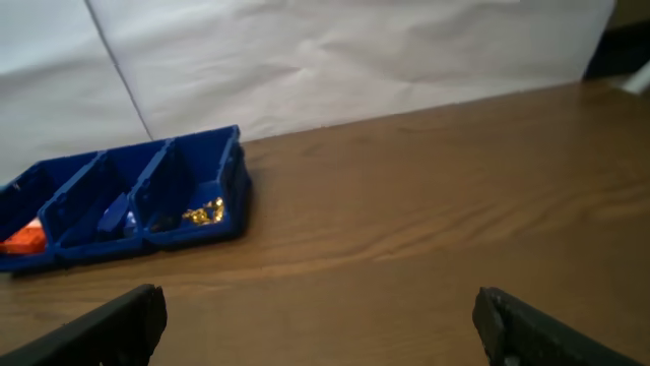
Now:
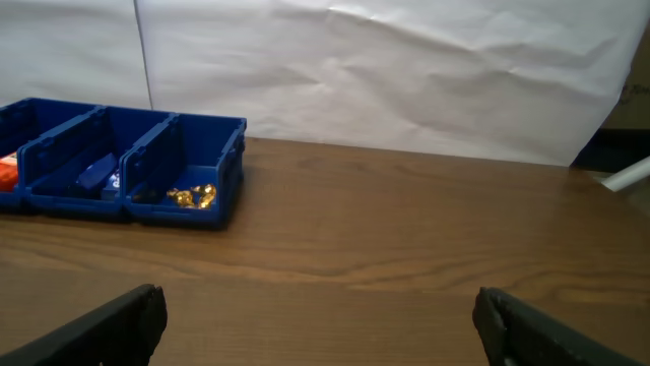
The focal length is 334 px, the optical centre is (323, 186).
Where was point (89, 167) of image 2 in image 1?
[106, 211]
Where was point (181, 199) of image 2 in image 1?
[196, 218]
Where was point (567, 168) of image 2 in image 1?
[578, 83]
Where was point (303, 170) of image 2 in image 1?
[307, 159]
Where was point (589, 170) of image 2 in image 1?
[606, 76]
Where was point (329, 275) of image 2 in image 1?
[351, 254]
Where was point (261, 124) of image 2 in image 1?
[257, 126]
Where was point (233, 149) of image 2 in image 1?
[230, 158]
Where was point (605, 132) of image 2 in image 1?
[612, 34]
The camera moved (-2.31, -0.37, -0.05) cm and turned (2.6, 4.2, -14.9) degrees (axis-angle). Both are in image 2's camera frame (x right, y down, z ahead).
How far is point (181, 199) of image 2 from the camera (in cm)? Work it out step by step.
Match in image 1: (196, 218)
Lens distortion: small
Without the rotation = (196, 218) rotated by (-2.6, -4.2, 14.9) degrees = (161, 196)
Shift in x = 161 − 181 = -20 px
Pixels from centre = 161 − 323 = -162 px
Depth = (focal length × move right − pixels from centre × move ahead) / shift = (334 × (-2.31) − (-162) × (-0.05)) / (-20) = (-771.54 − 8.1) / (-20) = -779.64 / (-20) = 39.0 cm
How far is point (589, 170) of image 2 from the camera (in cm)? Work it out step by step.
Match in image 1: (606, 76)
Lens distortion: small
Without the rotation = (606, 76) rotated by (-2.6, -4.2, 14.9) degrees = (580, 166)
Shift in x = 580 − 589 = -9 px, too small to triangulate
Depth ≈ 65.7 cm
